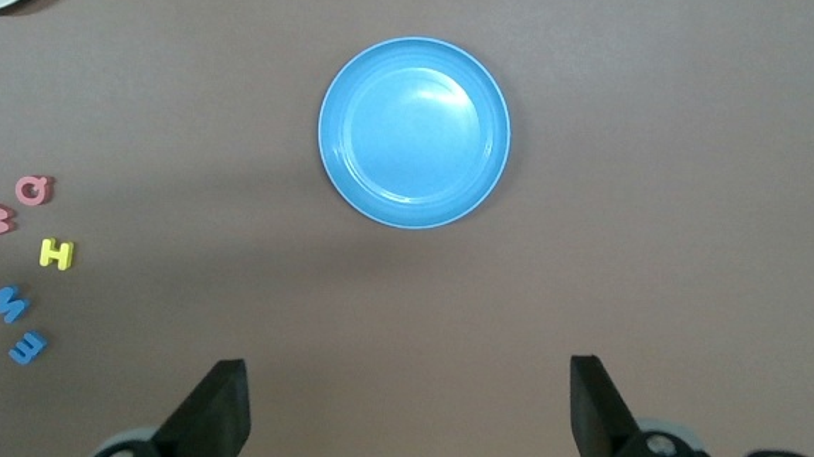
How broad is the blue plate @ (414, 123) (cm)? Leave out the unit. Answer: 20
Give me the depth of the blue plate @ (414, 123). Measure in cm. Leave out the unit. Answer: 58
